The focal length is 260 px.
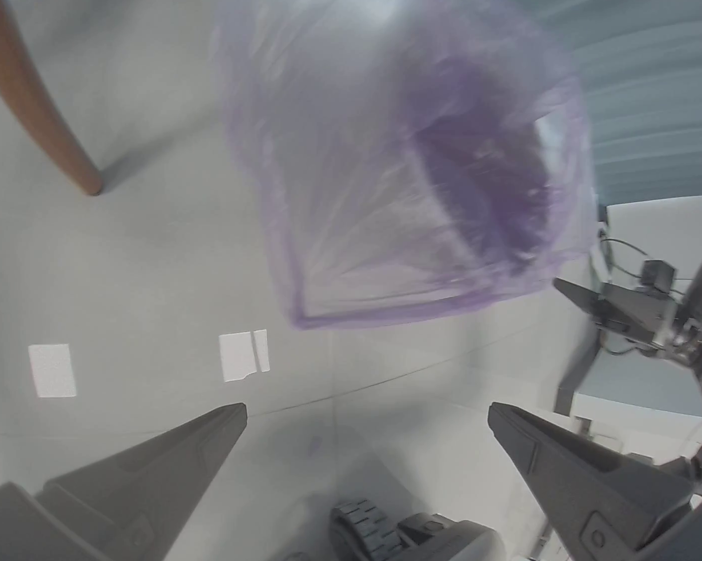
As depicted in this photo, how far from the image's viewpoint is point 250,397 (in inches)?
11.80

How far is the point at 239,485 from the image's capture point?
0.282 metres

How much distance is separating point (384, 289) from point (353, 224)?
110mm

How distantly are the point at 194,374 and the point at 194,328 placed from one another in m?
0.054

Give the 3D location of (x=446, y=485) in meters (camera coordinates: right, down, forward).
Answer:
(0.237, 0.520, 0.521)

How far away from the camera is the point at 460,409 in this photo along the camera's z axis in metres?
0.525

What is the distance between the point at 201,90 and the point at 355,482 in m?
0.636

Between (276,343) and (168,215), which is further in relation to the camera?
(276,343)

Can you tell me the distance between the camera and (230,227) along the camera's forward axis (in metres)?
0.290

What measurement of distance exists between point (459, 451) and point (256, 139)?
75.7 centimetres

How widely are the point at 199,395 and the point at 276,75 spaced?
0.436 metres

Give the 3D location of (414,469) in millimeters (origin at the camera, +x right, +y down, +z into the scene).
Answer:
(128, 392, 454)

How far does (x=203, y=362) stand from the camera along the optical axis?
27.3 centimetres

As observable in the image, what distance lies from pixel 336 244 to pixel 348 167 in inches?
4.62

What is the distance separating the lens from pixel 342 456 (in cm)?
36.7

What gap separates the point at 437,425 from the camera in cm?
48.3

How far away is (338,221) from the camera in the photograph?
0.361 meters

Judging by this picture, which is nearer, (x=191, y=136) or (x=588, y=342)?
(x=191, y=136)

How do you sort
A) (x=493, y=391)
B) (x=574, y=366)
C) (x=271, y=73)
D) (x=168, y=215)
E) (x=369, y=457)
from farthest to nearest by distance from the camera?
(x=574, y=366), (x=493, y=391), (x=369, y=457), (x=271, y=73), (x=168, y=215)

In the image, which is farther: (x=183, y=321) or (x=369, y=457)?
(x=369, y=457)

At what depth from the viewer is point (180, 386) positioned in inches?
10.13

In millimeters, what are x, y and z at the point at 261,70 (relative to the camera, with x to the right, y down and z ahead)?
(-128, -295, 295)

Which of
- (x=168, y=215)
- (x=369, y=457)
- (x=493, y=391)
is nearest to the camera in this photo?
(x=168, y=215)
